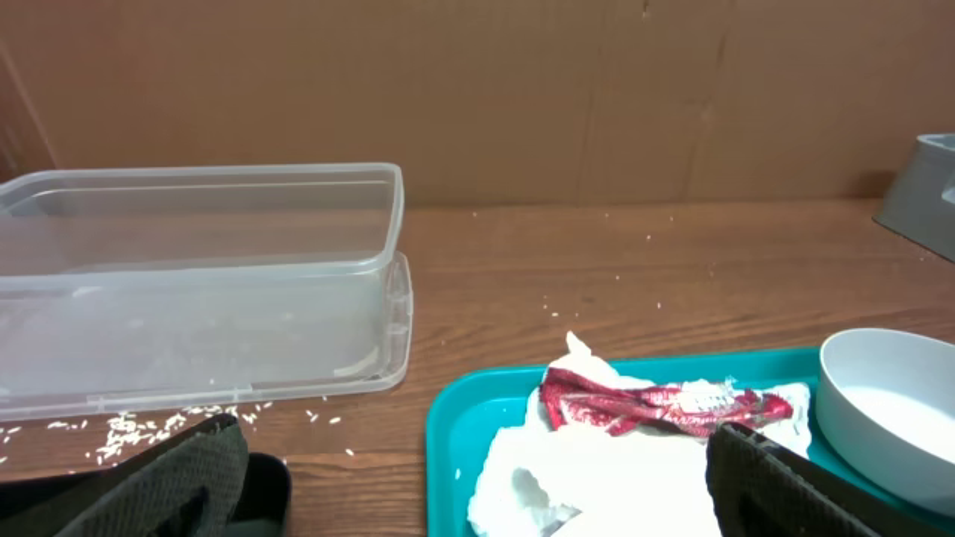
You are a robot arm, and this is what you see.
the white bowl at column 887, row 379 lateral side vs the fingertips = Right
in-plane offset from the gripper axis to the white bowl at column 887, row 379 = Right 28 cm, down 14 cm
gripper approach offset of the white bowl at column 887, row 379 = 19 cm
